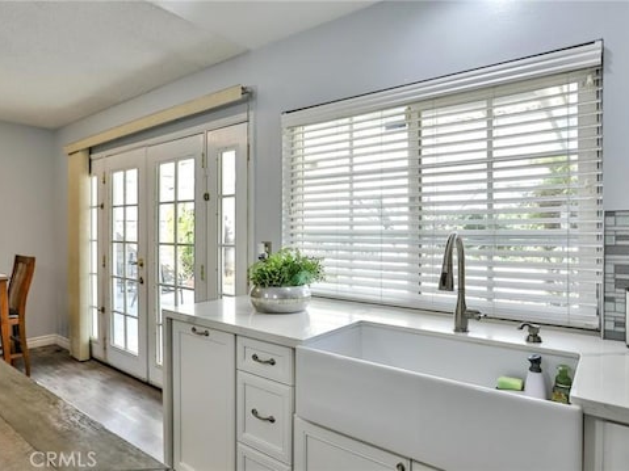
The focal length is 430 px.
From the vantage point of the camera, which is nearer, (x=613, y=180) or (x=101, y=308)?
(x=613, y=180)

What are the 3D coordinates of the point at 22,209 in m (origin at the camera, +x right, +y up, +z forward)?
(-2.97, 0.27, 4.17)

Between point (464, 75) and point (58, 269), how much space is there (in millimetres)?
4296

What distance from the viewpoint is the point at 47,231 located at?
4.37m

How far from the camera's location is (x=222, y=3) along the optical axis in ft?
6.49

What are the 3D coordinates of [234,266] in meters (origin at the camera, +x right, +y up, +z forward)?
(-0.51, -0.20, 2.66)

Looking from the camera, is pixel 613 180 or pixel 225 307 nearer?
pixel 613 180

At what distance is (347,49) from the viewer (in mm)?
2123

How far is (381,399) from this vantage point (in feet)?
4.15

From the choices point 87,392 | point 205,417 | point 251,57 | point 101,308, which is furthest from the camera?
point 101,308

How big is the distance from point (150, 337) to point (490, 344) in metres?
2.60

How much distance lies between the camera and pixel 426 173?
1.89 m

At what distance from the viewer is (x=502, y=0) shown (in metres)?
1.70

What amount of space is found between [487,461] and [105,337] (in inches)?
139

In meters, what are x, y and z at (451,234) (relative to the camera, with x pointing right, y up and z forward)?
(0.53, 0.01, 1.71)

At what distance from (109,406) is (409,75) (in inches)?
110

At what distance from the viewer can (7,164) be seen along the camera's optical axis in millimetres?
4042

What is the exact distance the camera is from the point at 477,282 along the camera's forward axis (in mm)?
1767

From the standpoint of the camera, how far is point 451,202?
5.98 feet

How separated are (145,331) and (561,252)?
2.88 metres

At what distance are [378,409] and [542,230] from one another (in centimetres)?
92

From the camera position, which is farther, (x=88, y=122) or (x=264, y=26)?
(x=88, y=122)

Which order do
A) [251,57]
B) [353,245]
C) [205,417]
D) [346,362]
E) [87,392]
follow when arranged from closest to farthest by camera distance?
1. [346,362]
2. [205,417]
3. [353,245]
4. [251,57]
5. [87,392]
